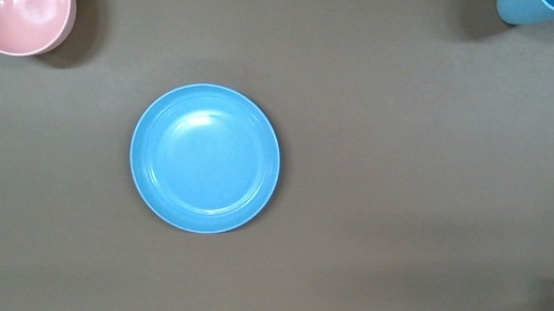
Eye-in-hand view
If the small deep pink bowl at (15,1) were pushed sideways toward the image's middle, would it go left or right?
right
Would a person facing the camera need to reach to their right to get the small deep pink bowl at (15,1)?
yes
